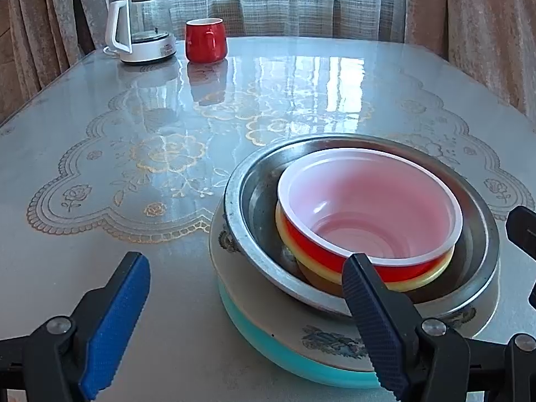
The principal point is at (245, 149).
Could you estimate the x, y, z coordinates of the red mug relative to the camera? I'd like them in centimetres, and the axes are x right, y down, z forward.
(-7.8, -26.4, 65.1)
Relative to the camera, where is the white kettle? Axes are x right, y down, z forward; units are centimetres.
(-21.1, -25.5, 68.6)
